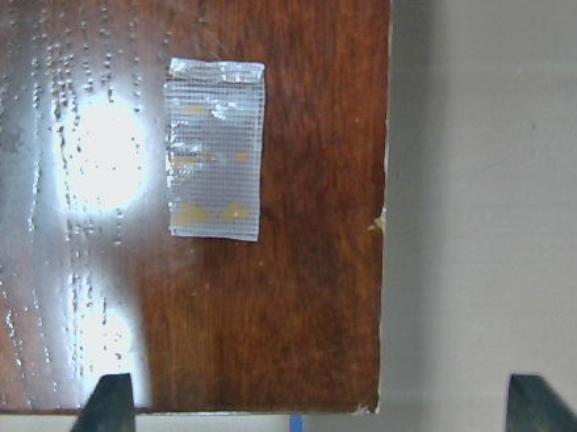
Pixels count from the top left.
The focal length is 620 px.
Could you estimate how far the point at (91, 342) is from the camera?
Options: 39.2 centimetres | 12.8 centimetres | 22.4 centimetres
22.4 centimetres
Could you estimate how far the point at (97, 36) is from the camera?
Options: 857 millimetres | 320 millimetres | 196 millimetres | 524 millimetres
196 millimetres
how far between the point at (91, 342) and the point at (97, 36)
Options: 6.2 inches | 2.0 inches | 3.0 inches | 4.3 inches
4.3 inches
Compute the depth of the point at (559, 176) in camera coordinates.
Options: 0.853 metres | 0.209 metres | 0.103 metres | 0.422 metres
0.422 metres
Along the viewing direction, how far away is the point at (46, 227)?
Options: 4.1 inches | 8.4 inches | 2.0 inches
8.4 inches
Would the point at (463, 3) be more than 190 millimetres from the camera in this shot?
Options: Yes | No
Yes
